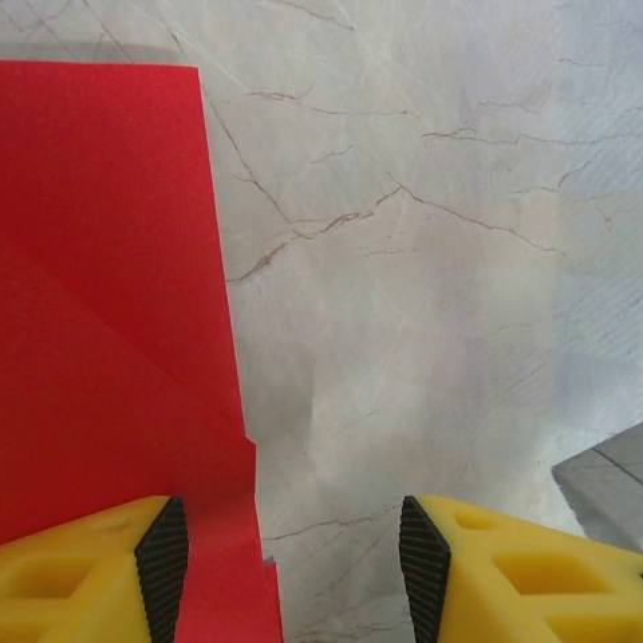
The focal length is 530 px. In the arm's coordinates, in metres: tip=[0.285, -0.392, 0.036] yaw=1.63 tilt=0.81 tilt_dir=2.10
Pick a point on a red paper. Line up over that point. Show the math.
Red paper: at (51, 375)
Going straight down, the gripper lands at: (241, 496)
Error right in the image ≈ -0.034 m
Error up in the image ≈ 0.029 m
Image right, in the arm's axes = (cos(yaw), sin(yaw)) = (cos(1.63), sin(1.63)) = (-0.059, 0.998)
Image up, in the arm's axes = (-sin(yaw), cos(yaw)) = (-0.998, -0.059)
Move = error right * image right + error up * image up = -0.034 * (-0.059, 0.998) + 0.029 * (-0.998, -0.059) = (-0.027, -0.036) m
Target = tip + move = (0.285, -0.392) + (-0.027, -0.036) = (0.258, -0.428) m
Distance to move = sqrt((-0.027)^2 + (-0.036)^2) = 0.045 m
Lined up before the move (within 0.02 m)? 0.045 >= 0.02, so no
